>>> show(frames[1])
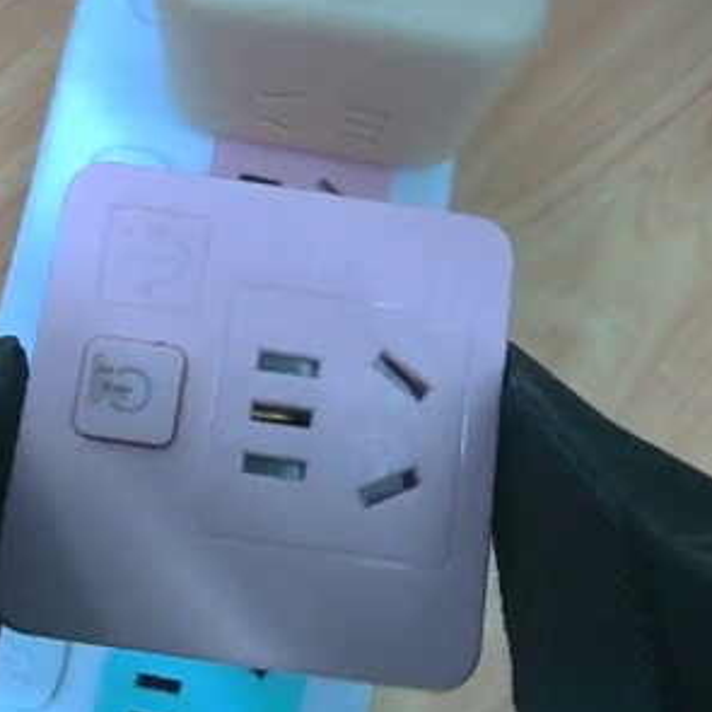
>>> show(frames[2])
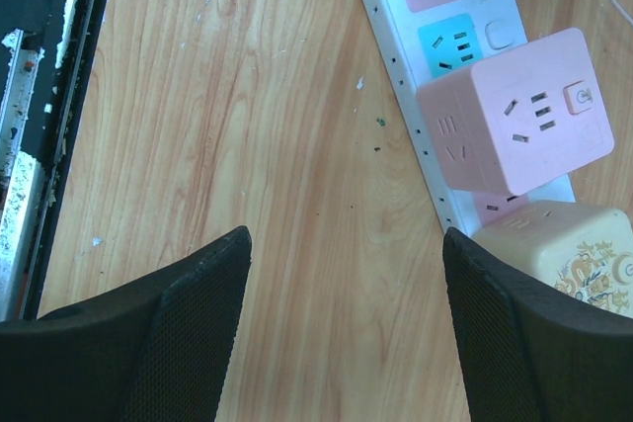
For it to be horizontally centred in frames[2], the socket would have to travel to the left.
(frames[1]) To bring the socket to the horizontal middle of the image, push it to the right.
